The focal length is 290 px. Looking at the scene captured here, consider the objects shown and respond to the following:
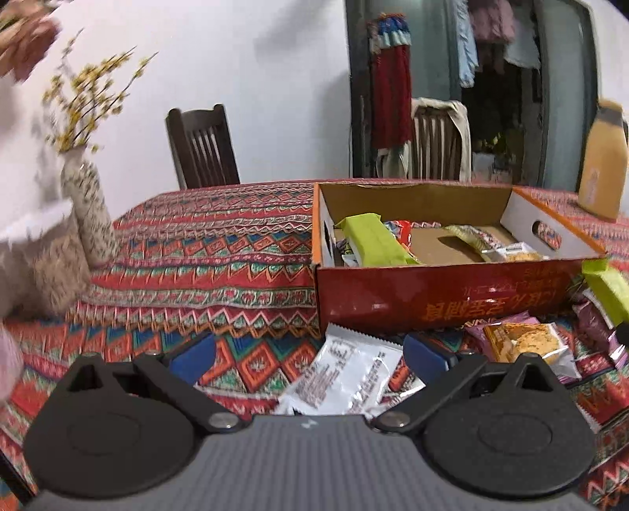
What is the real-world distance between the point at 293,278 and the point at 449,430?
0.905 feet

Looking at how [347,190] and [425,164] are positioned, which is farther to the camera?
[425,164]

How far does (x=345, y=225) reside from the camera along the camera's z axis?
0.320m

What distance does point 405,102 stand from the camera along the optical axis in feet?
4.230

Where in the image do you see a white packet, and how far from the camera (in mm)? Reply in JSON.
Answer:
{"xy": [346, 377], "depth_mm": 192}

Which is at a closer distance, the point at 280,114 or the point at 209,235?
the point at 209,235

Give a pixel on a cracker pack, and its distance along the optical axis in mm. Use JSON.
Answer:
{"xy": [527, 344], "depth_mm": 153}

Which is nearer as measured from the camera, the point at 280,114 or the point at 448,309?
the point at 448,309

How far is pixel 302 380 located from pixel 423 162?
1614mm

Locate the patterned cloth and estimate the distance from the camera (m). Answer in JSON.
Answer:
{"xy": [220, 244], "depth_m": 0.407}

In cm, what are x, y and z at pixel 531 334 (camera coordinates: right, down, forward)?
(15.6, 5.1, 15.9)

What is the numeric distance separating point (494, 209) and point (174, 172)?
83.3cm

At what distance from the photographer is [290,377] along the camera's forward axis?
20.7cm

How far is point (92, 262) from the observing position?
1.205 ft

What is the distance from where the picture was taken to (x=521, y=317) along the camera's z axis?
0.218 meters

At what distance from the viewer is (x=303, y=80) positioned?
1602 millimetres

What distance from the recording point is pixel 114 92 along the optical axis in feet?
1.536

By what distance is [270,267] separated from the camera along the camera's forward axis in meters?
0.346

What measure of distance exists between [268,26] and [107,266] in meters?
1.816

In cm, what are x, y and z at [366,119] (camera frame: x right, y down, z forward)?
(32.9, -84.6, 157.6)
